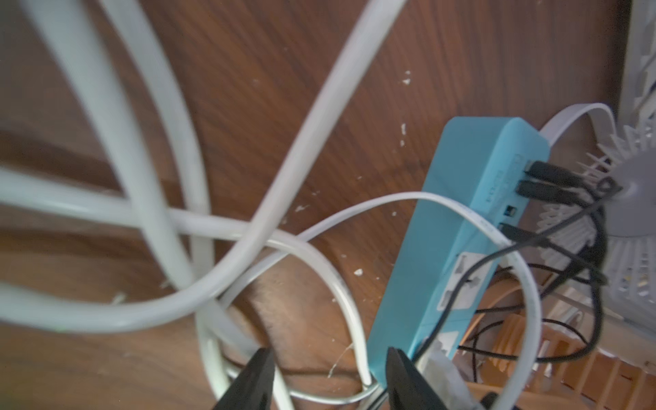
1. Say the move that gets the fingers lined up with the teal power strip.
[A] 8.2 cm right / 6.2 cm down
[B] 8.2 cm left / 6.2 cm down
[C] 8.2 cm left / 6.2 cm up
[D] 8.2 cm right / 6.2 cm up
[D] 8.2 cm right / 6.2 cm up
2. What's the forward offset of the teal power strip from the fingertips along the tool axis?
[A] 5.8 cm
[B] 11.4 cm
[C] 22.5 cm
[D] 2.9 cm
[A] 5.8 cm
